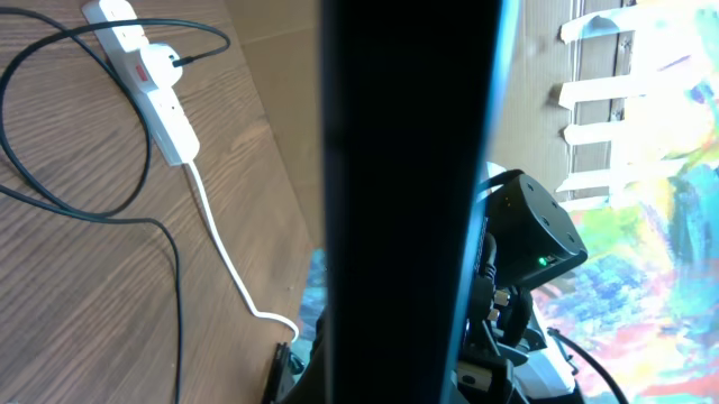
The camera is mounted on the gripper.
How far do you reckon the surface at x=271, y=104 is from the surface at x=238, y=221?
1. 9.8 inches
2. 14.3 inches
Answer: 2.
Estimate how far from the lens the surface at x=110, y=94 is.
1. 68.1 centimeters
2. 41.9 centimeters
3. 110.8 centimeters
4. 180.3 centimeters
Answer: 2.
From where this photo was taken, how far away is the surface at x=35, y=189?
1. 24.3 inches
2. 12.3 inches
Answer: 2.
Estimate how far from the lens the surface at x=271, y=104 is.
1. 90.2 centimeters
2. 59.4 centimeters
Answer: 1.
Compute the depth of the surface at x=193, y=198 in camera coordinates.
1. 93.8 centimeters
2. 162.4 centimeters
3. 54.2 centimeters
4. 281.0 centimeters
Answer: 3.
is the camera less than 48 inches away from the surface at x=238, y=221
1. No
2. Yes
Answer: 2.
